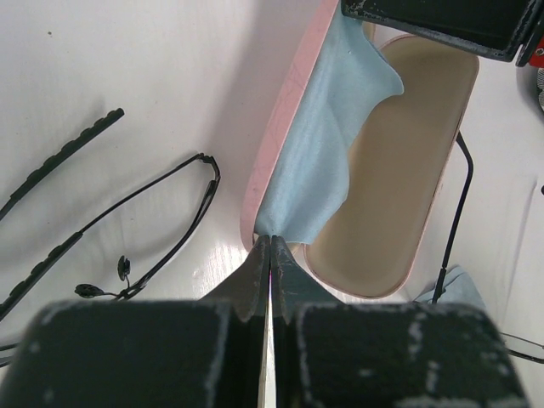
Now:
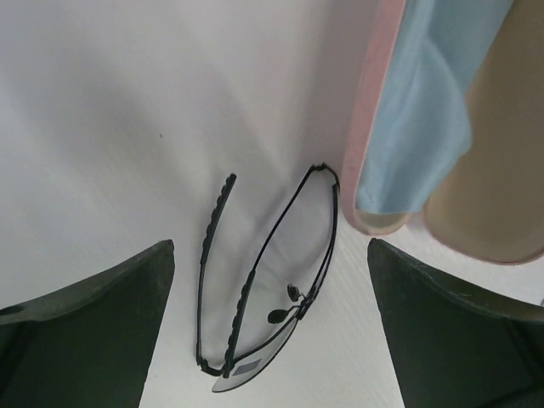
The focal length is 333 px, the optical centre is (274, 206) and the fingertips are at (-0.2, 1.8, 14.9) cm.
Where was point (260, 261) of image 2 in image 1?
[93, 227]
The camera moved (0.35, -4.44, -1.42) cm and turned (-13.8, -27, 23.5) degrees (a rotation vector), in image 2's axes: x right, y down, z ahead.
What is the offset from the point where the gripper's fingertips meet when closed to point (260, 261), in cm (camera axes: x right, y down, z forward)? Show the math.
Same point in image 1: (93, 227)
Lens distortion: small
With the camera's turn undone = (93, 227) rotated by (13.8, 27, -23.5) degrees = (267, 182)
Parallax in y = 182 - 261 = -79 px
Pixels from centre = 182 - 206 = -24 px
Depth = (focal length * move down - pixels from centre * move ahead) / parallax = (333 * (-4.44) - (-24) * (-1.42)) / (-79) = (-1478.52 - 34.08) / (-79) = -1512.6 / (-79) = 19.1 cm
Right of the camera = (x - centre x) * depth / focal length = (260 - 274) * 19.1 / 333 = -0.8 cm
Down from the camera = (y - centre y) * depth / focal length = (261 - 206) * 19.1 / 333 = 3.2 cm
Offset = (right, down, depth) - fingertips = (-0.8, 3.2, 19.1) - (-0.2, 1.8, 14.9) = (-0.6, 1.4, 4.2) cm
Would closing now pinch that exact spot? no
